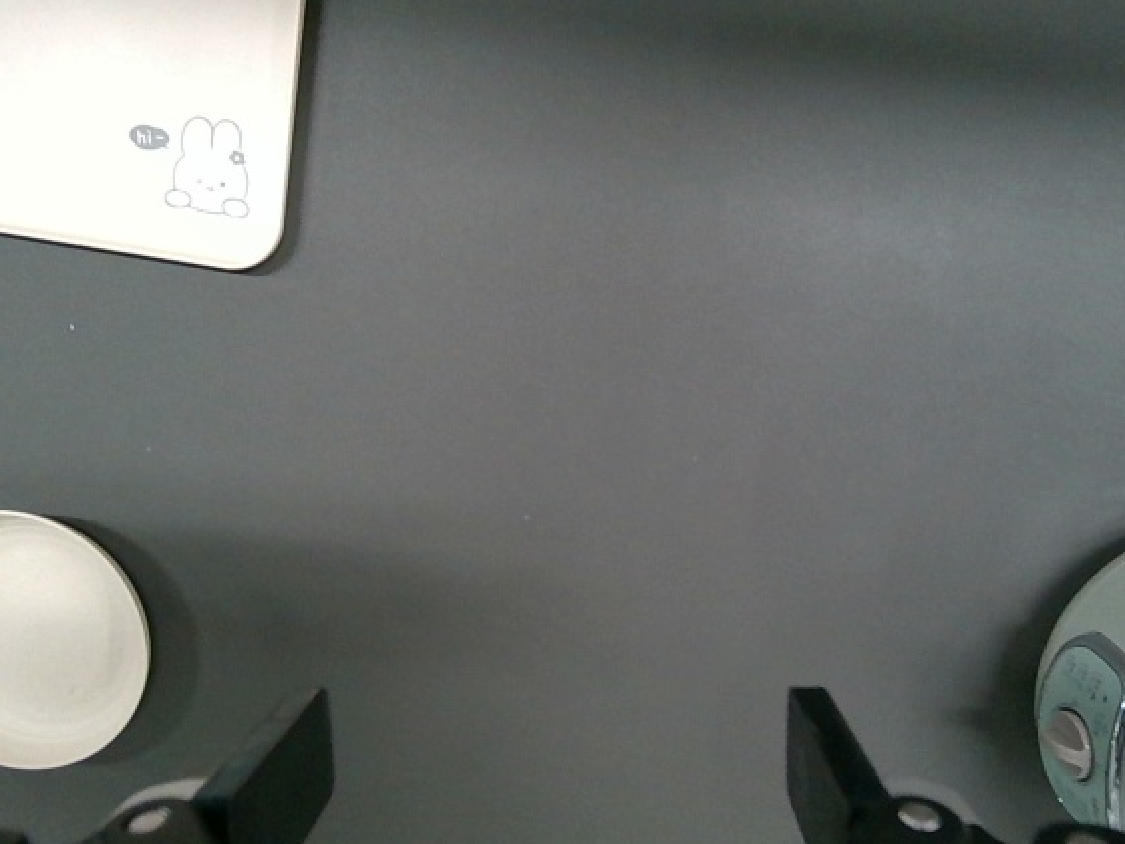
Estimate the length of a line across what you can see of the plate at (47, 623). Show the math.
Physical size ≈ 19.6 cm
Edge pixels: (48, 518), (48, 768)
Size in the image = 768 − 518 = 250 px
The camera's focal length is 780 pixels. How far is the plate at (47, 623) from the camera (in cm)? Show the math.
Depth = focal length × physical size / size in the image = 780 × 19.6 / 250 = 61.2 cm
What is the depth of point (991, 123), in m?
0.49
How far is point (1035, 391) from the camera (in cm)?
51.5
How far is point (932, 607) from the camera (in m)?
0.54
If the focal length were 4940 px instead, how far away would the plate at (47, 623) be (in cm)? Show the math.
Depth = focal length × physical size / size in the image = 4940 × 19.6 / 250 = 387.3 cm
